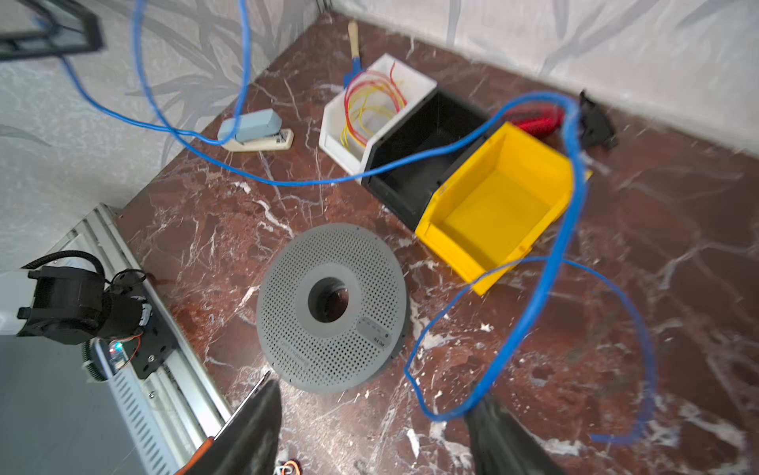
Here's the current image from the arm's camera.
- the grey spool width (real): 19.6 cm
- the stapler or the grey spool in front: the grey spool
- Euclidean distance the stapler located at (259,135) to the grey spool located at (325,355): 41.0 cm
